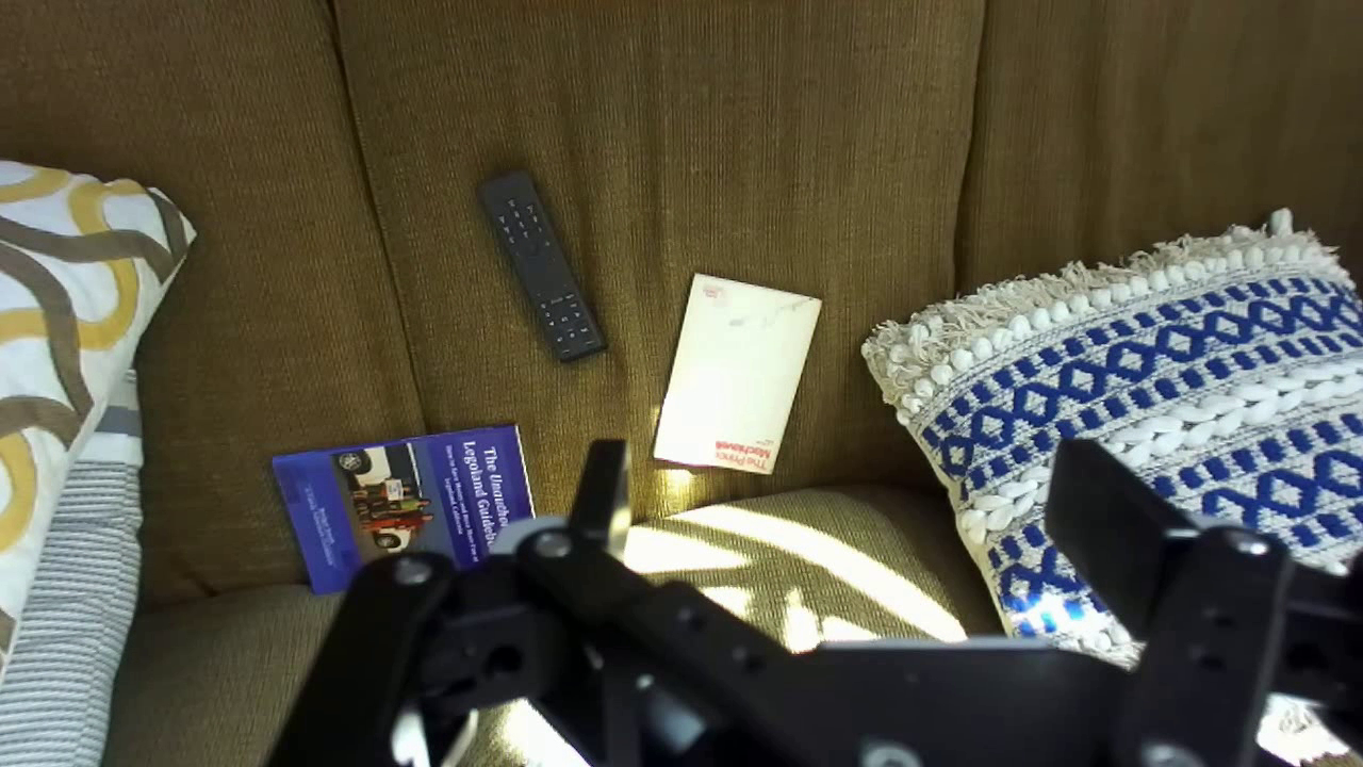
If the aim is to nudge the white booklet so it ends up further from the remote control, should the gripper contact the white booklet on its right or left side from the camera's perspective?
left
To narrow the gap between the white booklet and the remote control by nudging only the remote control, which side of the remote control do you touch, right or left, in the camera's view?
left
